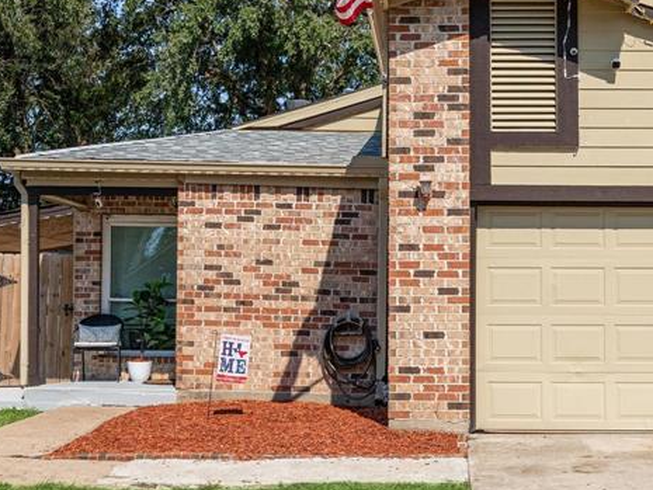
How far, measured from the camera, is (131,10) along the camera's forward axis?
2690cm

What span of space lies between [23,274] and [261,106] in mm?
16724

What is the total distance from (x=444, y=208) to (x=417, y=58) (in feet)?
4.77

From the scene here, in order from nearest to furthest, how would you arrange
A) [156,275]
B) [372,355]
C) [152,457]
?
1. [152,457]
2. [372,355]
3. [156,275]

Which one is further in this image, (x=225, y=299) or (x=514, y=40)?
(x=225, y=299)

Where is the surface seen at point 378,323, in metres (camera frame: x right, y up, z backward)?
(0.60, -0.90, -12.15)

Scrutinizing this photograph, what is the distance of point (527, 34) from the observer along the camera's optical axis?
10.1 meters

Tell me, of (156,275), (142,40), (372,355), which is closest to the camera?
(372,355)

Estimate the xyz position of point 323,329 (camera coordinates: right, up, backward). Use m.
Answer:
(-0.02, -0.97, -12.27)

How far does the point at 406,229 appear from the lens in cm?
1004

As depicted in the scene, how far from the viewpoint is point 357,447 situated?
933 centimetres

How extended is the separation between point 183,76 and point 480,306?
17607 mm

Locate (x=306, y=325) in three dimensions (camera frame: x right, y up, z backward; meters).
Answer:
(-0.21, -0.92, -12.27)

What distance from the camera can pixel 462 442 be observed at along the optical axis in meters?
9.63

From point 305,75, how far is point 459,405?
19.1 metres

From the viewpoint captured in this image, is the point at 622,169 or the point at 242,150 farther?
the point at 242,150

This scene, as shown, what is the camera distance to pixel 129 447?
375 inches

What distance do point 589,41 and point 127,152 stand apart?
234 inches

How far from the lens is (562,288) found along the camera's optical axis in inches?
396

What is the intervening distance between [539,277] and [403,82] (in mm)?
2284

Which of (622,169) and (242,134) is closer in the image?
(622,169)

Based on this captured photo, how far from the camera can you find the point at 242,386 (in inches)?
483

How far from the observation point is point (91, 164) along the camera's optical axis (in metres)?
12.7
